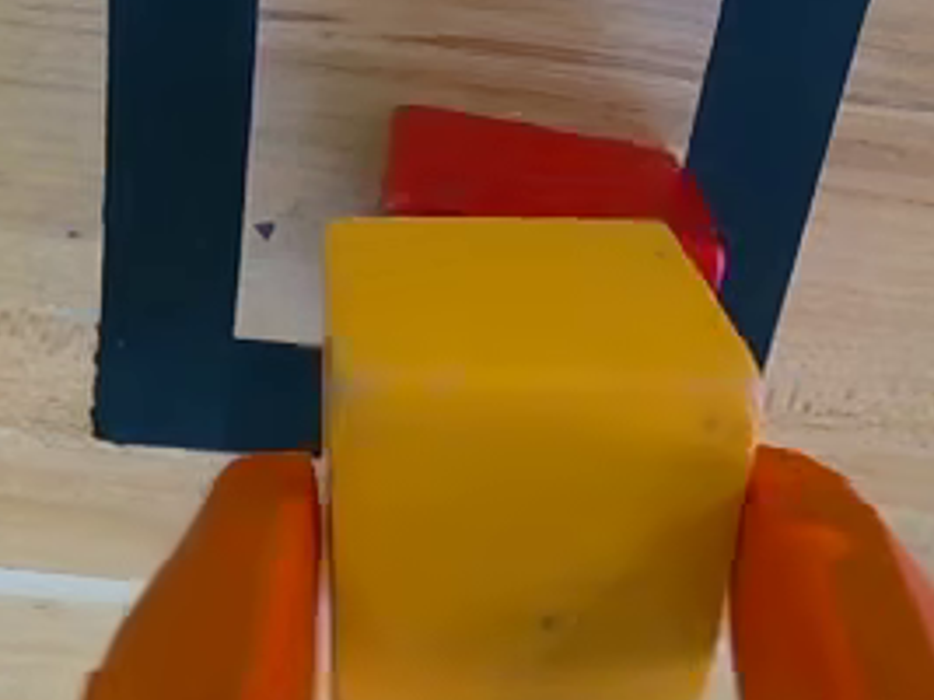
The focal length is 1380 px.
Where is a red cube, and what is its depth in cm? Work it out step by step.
Location: (536, 176)
Edges: (387, 145), (719, 229)
Size in the image = sqrt((719 - 387)^2 + (229 - 145)^2) = 342 px
Real size ≈ 4.7 cm
Depth = focal length * real size / size in the image = 1380 * 4.7 / 342 = 19.0 cm
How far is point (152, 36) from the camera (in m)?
0.19
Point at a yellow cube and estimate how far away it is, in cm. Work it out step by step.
Location: (519, 467)
Edges: (327, 469), (746, 469)
Size in the image = 746 - 327 = 419 px
Real size ≈ 4.0 cm
Depth = focal length * real size / size in the image = 1380 * 4.0 / 419 = 13.2 cm
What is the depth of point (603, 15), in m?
0.19
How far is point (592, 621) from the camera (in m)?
0.14
